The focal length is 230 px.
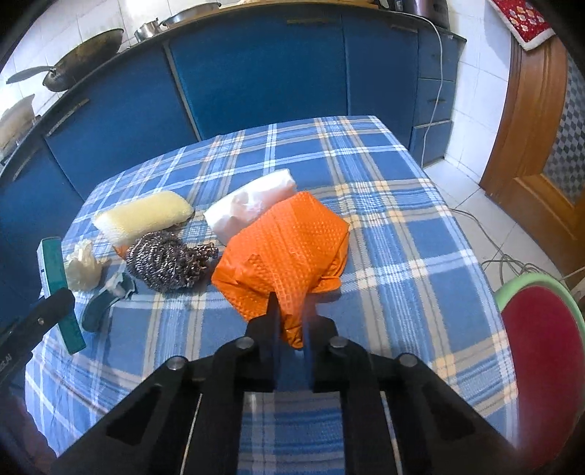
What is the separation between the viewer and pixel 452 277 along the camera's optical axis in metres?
0.122

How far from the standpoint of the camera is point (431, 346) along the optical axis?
0.327 feet

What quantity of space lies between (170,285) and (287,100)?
1.887ft

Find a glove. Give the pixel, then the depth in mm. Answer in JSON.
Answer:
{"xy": [282, 249], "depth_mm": 124}

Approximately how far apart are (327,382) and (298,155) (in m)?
0.225

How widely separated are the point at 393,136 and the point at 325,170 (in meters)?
0.121

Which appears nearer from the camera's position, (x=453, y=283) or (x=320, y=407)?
(x=320, y=407)

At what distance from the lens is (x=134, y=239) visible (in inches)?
5.82

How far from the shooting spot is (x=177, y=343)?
127 millimetres

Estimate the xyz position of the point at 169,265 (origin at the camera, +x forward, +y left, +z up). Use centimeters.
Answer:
(13.0, 7.8, -1.6)

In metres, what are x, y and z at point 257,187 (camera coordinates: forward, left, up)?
(0.159, 0.024, 0.039)

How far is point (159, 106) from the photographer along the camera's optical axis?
1.272ft

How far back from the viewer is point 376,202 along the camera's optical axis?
176 mm

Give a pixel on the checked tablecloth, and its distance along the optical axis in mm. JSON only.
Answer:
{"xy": [402, 255], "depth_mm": 140}

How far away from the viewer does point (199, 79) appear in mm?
388

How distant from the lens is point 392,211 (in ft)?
0.545

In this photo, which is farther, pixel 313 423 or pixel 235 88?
pixel 235 88

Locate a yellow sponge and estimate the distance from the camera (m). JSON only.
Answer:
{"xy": [143, 215], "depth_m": 0.160}

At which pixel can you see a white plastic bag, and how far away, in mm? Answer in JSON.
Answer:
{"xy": [251, 205], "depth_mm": 160}

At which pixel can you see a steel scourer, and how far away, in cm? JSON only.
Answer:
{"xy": [166, 260], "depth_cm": 13.1}

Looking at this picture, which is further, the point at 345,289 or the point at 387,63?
the point at 387,63

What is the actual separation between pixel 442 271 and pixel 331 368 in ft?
0.359
